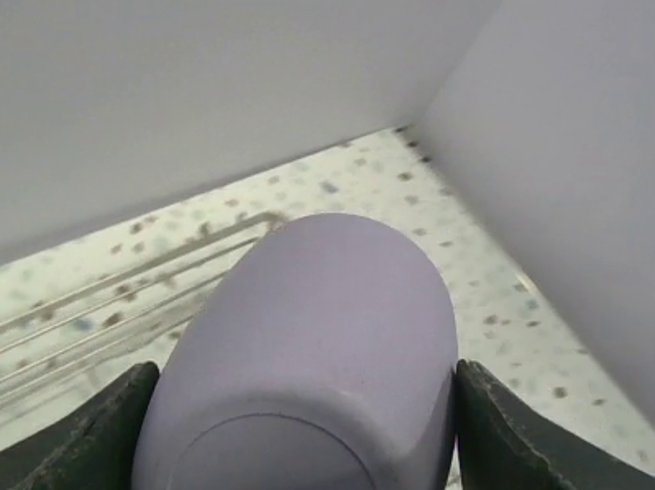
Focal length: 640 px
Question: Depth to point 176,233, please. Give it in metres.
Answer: Point 176,233 sits about 0.639 m away.

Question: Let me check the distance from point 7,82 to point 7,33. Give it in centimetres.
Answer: roughly 3.9 cm

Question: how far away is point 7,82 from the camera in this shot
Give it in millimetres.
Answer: 410 mm.

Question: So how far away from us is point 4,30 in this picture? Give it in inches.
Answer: 14.9 in.

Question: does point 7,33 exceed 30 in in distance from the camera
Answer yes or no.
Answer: No

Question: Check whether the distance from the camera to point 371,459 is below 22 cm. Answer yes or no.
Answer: Yes

